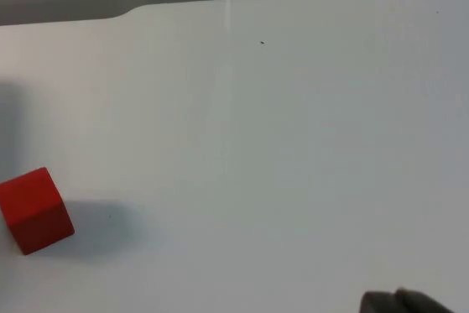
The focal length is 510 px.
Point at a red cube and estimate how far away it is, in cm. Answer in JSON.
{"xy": [31, 204], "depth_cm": 44.1}
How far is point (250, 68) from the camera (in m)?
0.640
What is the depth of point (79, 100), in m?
0.611
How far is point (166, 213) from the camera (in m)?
0.494
